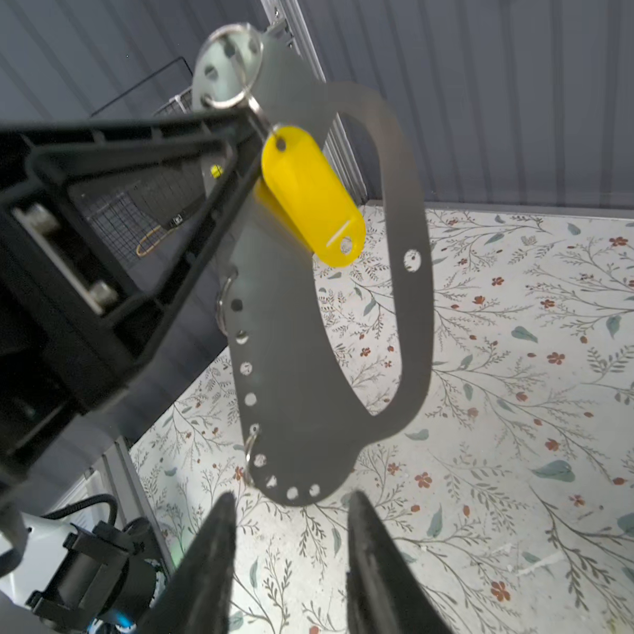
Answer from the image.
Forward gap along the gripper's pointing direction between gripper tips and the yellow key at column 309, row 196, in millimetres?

66 mm.

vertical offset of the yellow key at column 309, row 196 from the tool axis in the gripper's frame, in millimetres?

66 mm up.

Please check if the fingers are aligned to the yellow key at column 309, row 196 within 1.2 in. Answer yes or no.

No.

